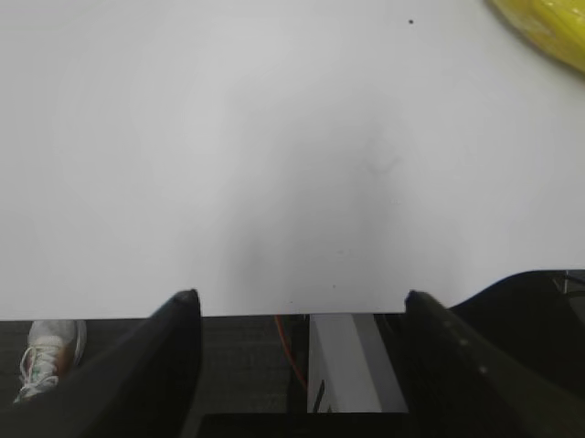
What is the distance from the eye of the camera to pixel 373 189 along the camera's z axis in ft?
0.83

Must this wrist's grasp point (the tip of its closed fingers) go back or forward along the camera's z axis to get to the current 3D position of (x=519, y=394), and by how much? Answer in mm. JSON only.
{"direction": "back", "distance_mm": 48}

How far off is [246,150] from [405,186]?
0.300 feet

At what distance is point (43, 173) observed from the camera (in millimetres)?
245

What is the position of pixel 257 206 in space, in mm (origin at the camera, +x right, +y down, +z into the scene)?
(-21, 0, 250)

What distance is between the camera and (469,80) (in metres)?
0.25

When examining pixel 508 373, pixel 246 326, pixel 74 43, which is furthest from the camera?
pixel 246 326

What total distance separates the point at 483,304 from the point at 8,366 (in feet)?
3.96

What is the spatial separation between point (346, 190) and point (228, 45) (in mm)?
102

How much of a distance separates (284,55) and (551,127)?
15.5cm

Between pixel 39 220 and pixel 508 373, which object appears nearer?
pixel 508 373

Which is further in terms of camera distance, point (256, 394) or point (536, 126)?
point (256, 394)

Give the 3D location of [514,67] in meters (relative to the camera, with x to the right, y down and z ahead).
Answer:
(0.122, -0.077, 0.252)

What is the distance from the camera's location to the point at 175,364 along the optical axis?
100mm

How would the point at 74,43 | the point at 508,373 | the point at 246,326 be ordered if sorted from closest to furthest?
1. the point at 508,373
2. the point at 74,43
3. the point at 246,326

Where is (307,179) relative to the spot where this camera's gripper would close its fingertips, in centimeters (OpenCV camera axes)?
(0.5, -4.8, 13.0)

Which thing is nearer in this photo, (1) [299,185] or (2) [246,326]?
(1) [299,185]

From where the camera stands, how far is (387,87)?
249 mm

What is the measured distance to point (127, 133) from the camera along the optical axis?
245mm

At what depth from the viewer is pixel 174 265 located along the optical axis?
0.818 feet

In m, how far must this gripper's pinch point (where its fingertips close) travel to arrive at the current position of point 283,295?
0.13

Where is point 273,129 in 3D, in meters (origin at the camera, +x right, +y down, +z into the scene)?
(-0.012, -0.043, 0.248)

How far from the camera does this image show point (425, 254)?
25.5cm

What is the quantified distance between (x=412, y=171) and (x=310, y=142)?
60 millimetres

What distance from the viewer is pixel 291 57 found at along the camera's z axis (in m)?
0.25

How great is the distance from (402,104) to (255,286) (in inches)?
5.16

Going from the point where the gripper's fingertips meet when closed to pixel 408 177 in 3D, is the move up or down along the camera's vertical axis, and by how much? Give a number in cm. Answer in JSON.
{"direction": "up", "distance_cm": 4.9}
